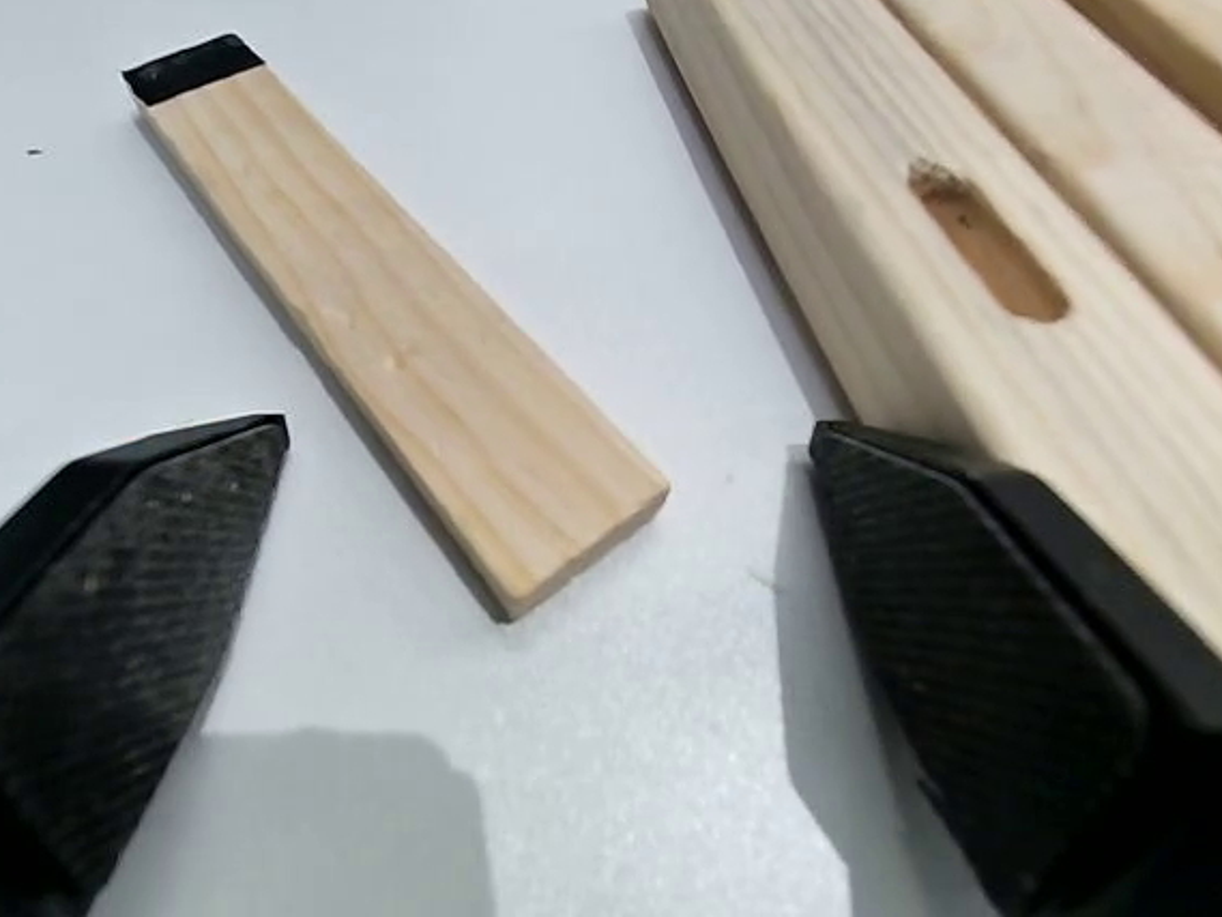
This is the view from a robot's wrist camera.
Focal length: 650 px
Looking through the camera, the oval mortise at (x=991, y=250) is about 9.6cm away.
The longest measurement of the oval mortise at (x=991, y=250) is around 3.2cm.
